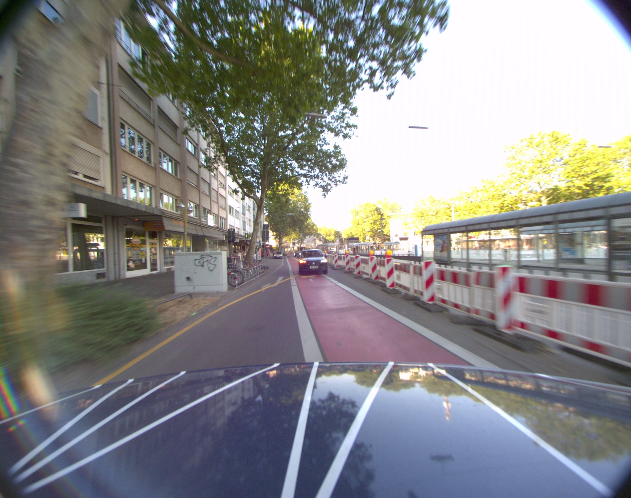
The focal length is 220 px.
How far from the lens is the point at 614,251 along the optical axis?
22.7 feet

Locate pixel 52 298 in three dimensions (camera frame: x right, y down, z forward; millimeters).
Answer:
(-3285, 586, 2759)

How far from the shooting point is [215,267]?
26.1ft

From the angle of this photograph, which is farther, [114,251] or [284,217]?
[284,217]

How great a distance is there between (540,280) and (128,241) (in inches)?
869

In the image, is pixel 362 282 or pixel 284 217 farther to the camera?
pixel 284 217

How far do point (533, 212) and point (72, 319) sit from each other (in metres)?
14.1

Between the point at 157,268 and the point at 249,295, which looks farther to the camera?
the point at 157,268

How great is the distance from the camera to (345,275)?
13.7m

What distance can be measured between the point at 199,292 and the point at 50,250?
5.28m

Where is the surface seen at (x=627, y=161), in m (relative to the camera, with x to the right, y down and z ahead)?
(40.69, -11.82, 29.02)

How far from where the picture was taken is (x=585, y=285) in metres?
7.81

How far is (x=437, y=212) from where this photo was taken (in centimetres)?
5674

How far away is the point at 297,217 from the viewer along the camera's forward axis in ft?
175

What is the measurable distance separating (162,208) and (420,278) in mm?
16988

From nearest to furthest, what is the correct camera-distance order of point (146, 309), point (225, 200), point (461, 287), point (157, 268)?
point (146, 309) → point (461, 287) → point (157, 268) → point (225, 200)

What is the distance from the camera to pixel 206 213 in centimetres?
2252

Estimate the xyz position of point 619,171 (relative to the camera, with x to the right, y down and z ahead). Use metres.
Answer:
(39.80, -10.46, 29.12)

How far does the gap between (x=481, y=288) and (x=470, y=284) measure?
30 centimetres

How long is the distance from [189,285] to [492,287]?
8.65m

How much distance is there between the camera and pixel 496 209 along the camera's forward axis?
38336 mm

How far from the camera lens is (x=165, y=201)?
640 inches

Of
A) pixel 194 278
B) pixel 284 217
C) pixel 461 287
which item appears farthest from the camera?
pixel 284 217
